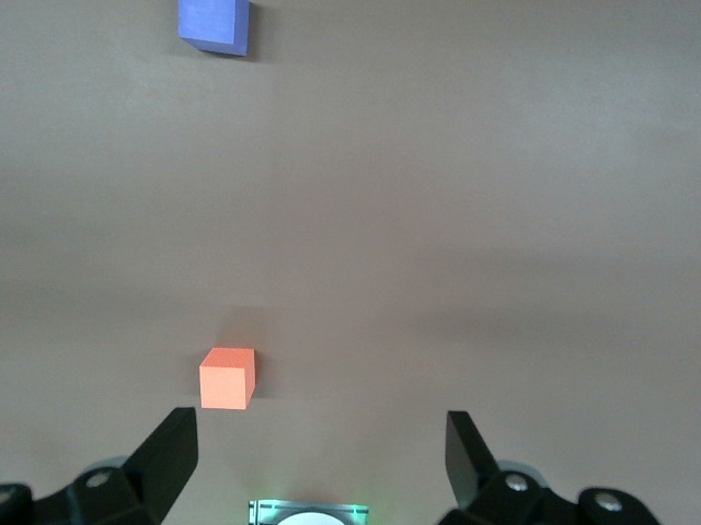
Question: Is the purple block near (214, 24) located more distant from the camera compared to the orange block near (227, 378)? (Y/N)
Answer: N

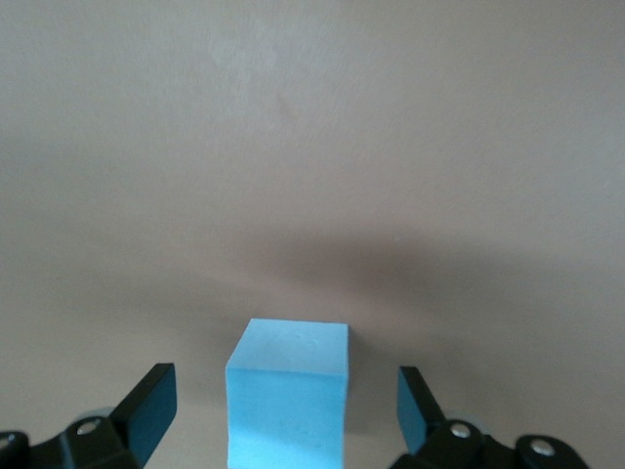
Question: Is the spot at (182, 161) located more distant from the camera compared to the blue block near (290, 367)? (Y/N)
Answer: Y

